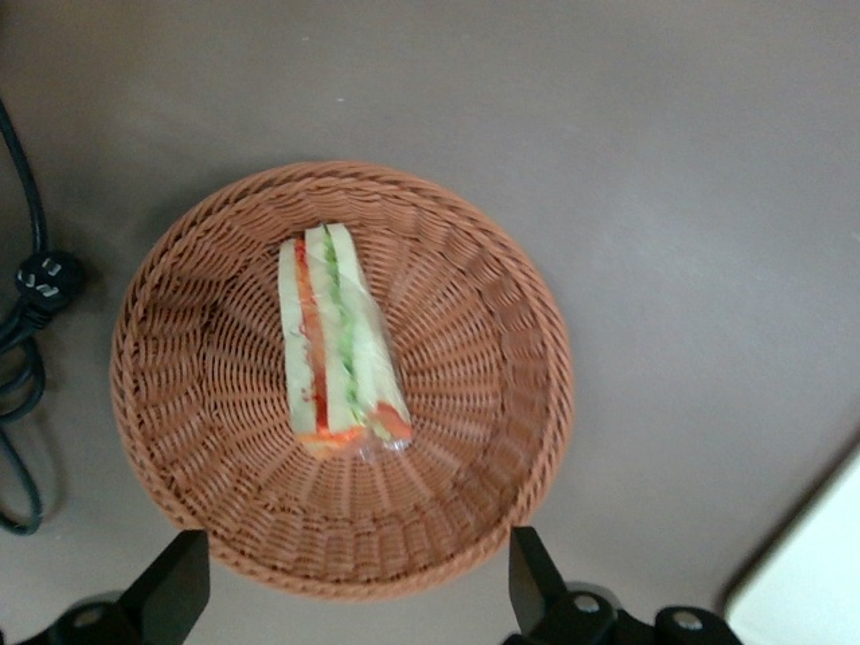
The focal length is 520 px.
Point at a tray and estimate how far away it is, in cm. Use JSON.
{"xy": [806, 571], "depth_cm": 41.8}
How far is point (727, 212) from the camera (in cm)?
36.0
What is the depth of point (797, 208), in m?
0.36
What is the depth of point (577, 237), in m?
0.36
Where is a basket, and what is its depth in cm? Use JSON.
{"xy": [469, 444], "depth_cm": 37.9}
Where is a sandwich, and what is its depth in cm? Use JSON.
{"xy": [339, 346], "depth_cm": 27.5}
